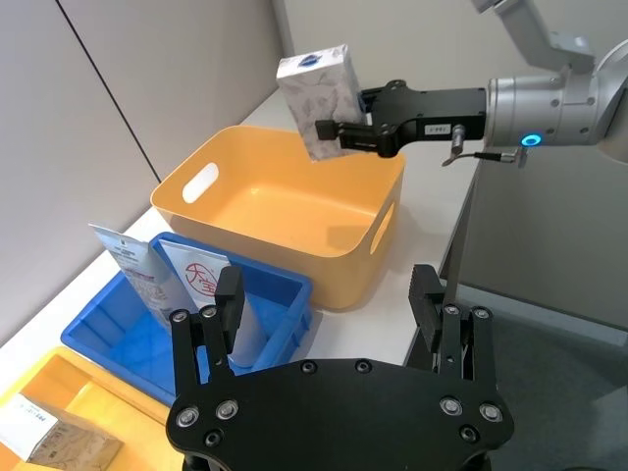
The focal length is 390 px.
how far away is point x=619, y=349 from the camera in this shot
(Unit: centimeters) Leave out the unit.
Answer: 105.8
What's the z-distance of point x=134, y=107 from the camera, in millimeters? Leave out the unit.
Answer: 582
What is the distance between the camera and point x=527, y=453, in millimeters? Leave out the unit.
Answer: 892
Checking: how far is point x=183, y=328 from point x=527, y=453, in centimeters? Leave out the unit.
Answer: 103.9
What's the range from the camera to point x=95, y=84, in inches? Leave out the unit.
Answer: 20.4
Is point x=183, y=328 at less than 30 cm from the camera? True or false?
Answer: True
